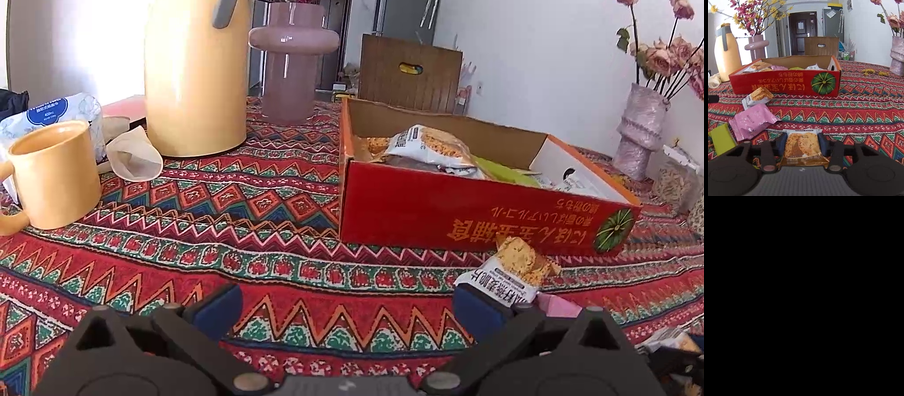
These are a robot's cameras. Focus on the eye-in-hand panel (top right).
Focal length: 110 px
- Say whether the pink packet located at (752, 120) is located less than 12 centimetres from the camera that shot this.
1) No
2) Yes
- 1) No
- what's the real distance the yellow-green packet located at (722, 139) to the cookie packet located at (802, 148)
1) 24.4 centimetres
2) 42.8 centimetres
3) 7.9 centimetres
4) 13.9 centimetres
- 4) 13.9 centimetres
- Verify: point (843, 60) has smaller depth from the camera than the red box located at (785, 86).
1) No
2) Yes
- 1) No
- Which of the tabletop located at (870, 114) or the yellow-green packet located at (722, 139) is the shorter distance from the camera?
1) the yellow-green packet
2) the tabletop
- 1) the yellow-green packet
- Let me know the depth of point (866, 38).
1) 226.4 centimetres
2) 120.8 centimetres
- 2) 120.8 centimetres
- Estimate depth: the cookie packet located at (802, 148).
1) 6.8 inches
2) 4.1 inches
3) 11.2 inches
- 2) 4.1 inches
